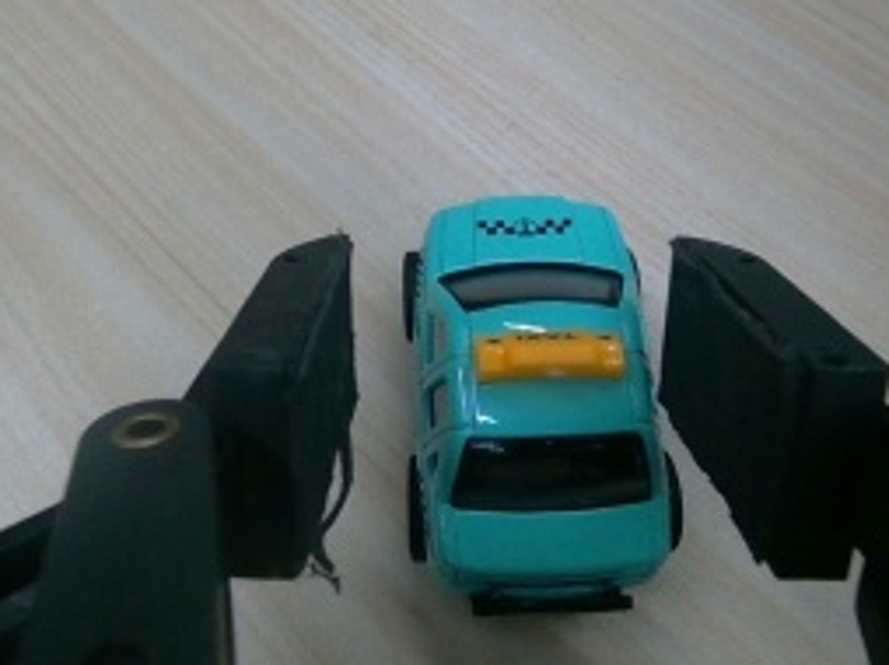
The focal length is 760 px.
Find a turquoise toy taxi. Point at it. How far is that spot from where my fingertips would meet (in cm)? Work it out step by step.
Where the fingertips would meet: pixel (506, 289), depth ≈ 11.2 cm
Turquoise toy taxi: pixel (544, 484), depth ≈ 10.6 cm
Ahead = object depth - fingertip depth = 10.6 - 11.2 = -0.6 cm
Right of the fingertips ≈ 0.5 cm
Down from the fingertips ≈ 2.7 cm
Distance = √(ahead² + right² + down²) = √((-0.6)² + 0.5² + 2.7²) = 2.8 cm
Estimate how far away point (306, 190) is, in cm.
15.9
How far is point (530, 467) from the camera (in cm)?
10.5
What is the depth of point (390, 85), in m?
0.171
